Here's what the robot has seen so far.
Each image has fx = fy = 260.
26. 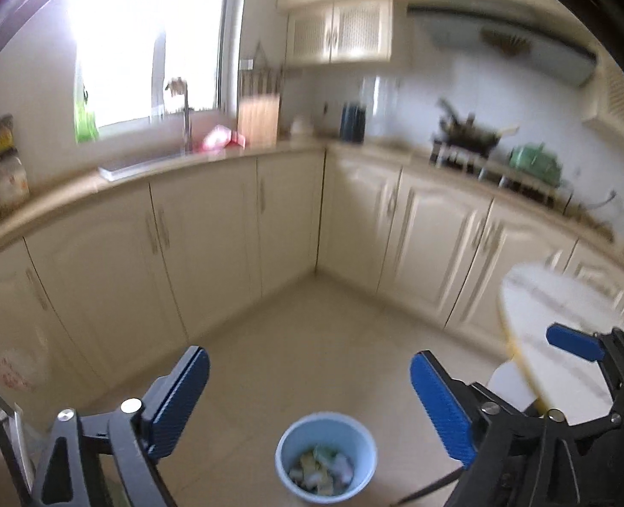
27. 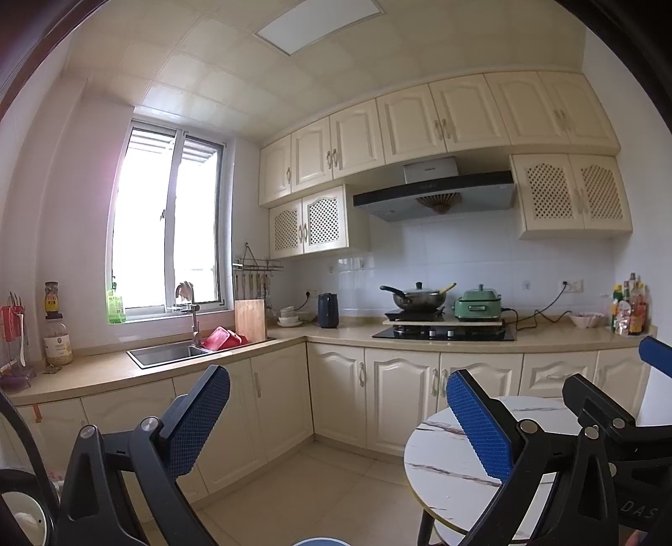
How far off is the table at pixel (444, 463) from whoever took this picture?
Approx. 39.2 centimeters
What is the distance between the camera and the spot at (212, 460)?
Approx. 102.3 centimeters
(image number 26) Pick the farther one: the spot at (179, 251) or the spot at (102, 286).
The spot at (179, 251)
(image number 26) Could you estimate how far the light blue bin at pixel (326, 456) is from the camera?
Approx. 60.9 centimeters
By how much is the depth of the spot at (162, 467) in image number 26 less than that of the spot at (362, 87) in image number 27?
89.4 centimeters
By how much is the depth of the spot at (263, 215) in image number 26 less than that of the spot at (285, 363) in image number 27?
37.9 centimeters
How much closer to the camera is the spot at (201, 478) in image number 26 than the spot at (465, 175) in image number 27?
64.0 centimeters
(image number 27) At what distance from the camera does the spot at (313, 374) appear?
Approx. 169.4 centimeters
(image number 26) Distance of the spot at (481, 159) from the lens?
Approx. 93.1 centimeters
